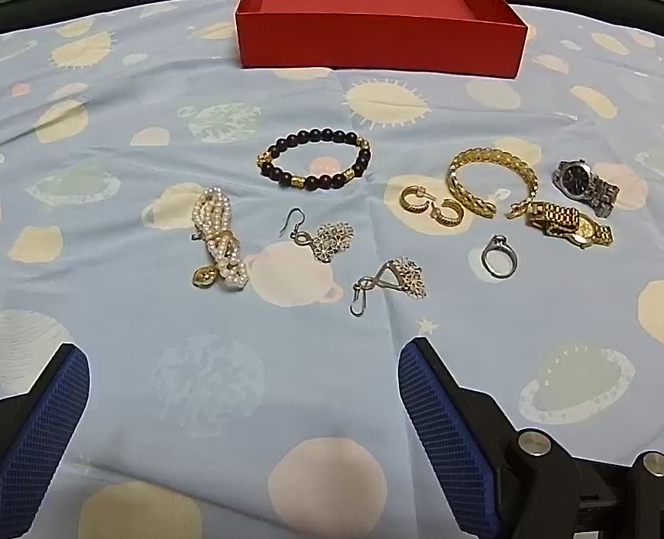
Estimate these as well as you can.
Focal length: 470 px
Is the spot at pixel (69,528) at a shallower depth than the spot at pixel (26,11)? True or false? True.
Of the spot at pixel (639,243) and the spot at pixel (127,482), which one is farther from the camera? The spot at pixel (639,243).
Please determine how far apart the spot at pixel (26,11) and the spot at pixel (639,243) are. About 1236 millimeters.
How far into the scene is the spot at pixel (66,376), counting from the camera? About 90 millimeters.
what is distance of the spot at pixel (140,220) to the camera About 257 millimeters.
